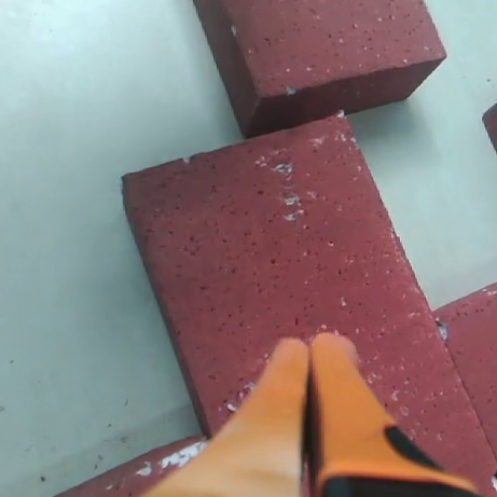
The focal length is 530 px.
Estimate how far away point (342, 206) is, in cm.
26.9
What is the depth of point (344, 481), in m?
0.066
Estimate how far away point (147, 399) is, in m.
0.263
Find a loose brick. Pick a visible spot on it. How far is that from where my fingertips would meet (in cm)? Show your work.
Where the fingertips would meet: at (312, 376), depth ≈ 12.0 cm
Loose brick: at (316, 49), depth ≈ 28.3 cm
Ahead = object depth - fingertip depth = 28.3 - 12.0 = 16.3 cm
Right of the fingertips ≈ 0.1 cm
Down from the fingertips ≈ -13.1 cm
Distance = √(ahead² + right² + down²) = √(16.3² + 0.1² + (-13.1)²) = 20.9 cm
